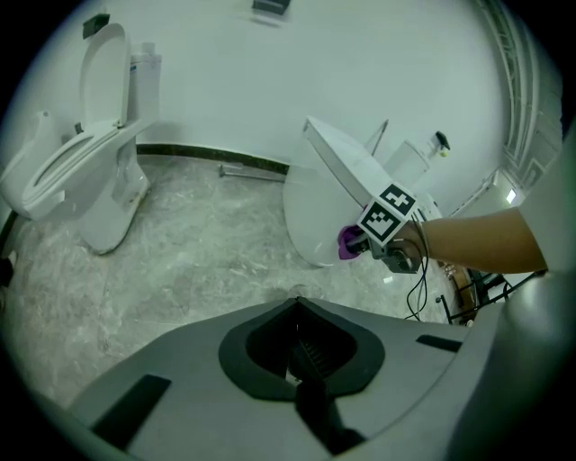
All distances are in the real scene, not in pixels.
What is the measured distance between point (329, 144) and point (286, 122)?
1.948 feet

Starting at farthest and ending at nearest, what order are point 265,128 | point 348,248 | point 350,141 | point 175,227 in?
point 265,128
point 350,141
point 175,227
point 348,248

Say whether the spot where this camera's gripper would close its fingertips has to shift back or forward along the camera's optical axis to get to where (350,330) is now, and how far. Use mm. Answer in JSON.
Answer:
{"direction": "back", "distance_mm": 51}

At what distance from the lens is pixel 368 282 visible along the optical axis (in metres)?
0.801

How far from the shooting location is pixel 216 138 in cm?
78.2

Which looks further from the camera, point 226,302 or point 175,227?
point 175,227

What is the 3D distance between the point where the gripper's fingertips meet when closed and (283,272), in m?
0.540

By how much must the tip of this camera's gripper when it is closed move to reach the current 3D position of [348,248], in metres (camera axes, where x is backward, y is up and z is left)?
(-0.211, 0.008, -0.129)

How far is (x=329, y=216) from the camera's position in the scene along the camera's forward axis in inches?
20.07

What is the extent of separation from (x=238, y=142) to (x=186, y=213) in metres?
0.626

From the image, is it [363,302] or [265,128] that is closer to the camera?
[363,302]

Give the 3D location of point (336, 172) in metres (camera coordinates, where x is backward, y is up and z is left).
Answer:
(-0.423, 0.194, -0.143)

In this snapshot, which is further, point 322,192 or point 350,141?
point 350,141

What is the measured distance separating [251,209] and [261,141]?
0.531 metres

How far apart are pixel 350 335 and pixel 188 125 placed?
1.217 metres

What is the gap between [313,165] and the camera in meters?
0.540

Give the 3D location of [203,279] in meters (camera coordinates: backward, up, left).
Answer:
(-0.471, -0.195, 0.355)

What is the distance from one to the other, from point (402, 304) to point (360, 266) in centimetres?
51.0

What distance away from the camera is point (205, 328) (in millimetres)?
61

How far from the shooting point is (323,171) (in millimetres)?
485

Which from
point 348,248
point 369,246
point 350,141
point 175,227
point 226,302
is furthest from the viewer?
point 350,141

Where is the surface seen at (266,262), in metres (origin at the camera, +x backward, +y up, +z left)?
(-0.623, -0.149, 0.123)

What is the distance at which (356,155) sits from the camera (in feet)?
1.710

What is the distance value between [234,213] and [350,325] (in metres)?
0.750

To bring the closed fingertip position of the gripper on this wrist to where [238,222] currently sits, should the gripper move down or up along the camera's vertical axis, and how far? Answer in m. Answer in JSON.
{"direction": "up", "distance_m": 0.095}

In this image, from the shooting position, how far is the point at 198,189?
708mm

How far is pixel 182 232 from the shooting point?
0.534 metres
